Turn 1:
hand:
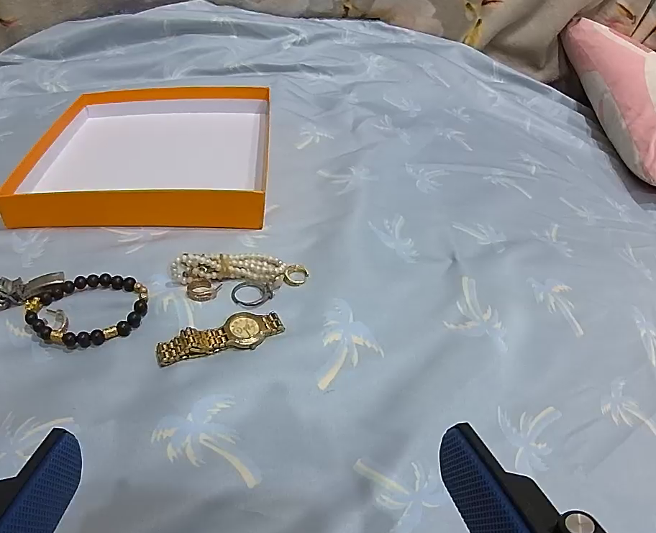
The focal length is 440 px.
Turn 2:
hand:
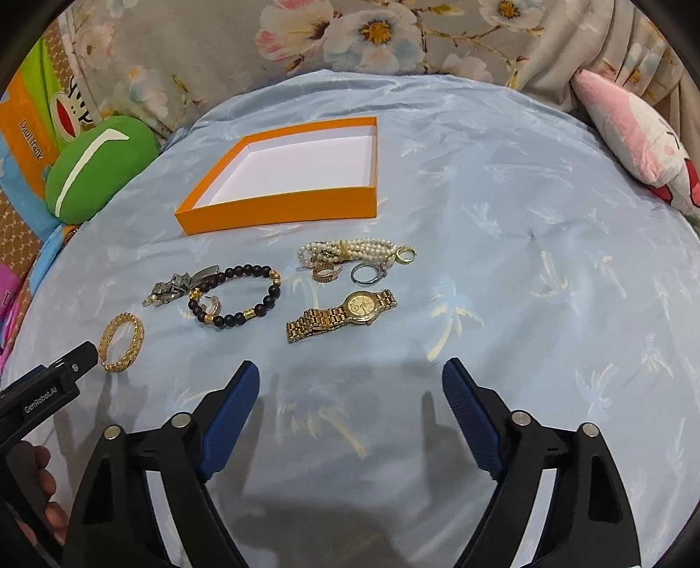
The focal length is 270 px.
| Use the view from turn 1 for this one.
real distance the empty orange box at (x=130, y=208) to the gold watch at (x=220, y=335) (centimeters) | 12.1 |
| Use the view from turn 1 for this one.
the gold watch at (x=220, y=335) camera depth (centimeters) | 23.3 |
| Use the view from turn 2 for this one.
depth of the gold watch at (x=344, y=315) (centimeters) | 16.5 |
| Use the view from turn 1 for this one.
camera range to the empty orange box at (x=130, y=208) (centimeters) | 28.3 |
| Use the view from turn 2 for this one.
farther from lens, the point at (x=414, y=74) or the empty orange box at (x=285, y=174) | point at (x=414, y=74) |
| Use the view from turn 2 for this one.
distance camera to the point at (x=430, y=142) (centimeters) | 30.9 |
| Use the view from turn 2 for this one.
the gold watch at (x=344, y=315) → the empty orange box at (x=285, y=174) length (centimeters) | 22.0 |
